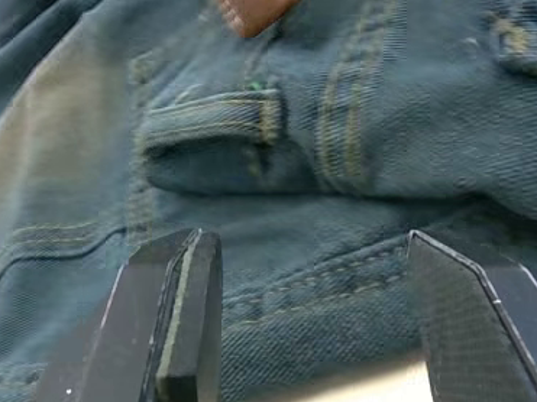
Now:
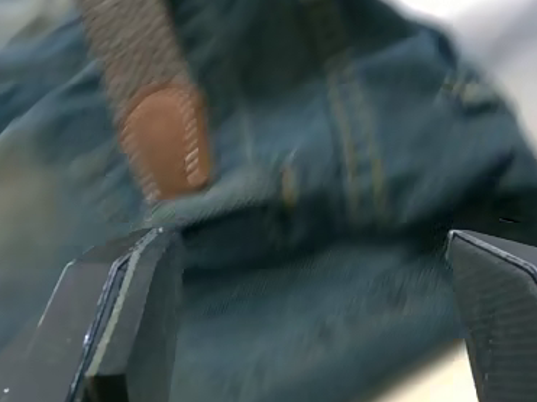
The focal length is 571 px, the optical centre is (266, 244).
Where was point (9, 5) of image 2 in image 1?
out of view
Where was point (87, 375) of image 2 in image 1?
on the gripper
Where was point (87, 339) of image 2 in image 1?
on the gripper
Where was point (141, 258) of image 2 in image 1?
on the gripper
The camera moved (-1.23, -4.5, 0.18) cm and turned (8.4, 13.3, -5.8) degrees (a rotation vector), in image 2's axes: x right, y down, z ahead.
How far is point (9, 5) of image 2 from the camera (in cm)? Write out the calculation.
Same point in image 1: out of view, so can't triangulate
Depth by eye ≈ 42.8 cm
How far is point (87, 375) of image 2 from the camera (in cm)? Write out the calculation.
Same point in image 1: it moves with the camera, so can't triangulate
Depth by eye ≈ 5.9 cm
